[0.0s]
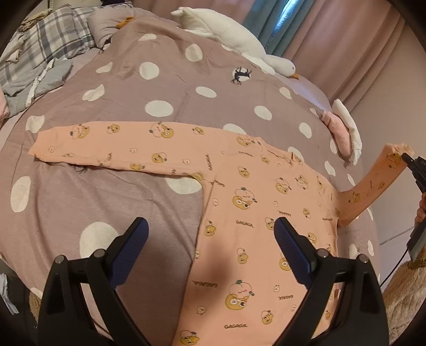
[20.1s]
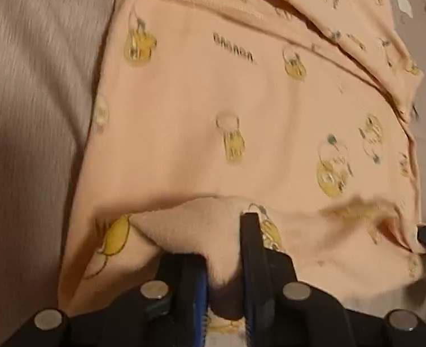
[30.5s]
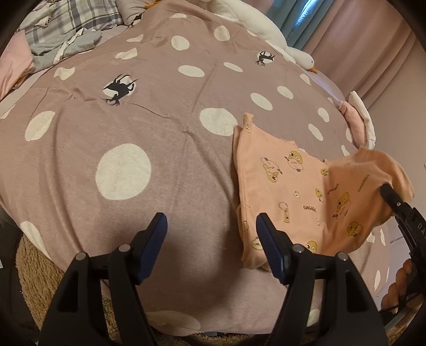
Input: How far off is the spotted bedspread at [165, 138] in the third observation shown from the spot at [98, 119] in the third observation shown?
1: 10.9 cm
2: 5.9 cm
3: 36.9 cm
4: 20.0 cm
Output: 1
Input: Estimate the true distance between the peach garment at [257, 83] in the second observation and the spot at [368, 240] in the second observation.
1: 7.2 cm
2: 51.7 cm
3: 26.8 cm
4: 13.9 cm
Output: 4
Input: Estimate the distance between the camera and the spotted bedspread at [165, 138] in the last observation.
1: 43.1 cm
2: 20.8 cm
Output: 2
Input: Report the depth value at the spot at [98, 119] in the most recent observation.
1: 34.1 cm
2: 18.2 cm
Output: 2
